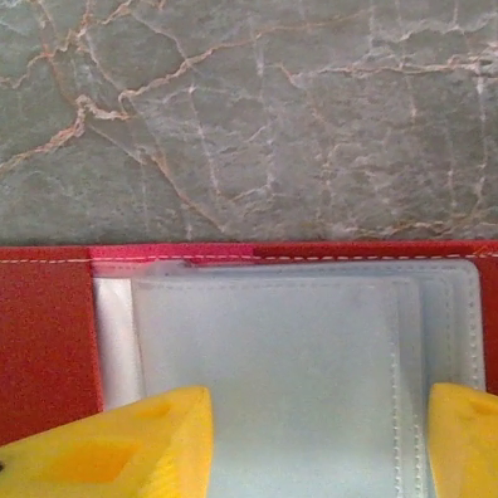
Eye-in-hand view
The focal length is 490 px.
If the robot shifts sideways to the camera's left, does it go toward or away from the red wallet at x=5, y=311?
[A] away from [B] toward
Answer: [B] toward
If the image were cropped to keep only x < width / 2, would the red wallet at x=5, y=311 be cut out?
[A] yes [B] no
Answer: [B] no
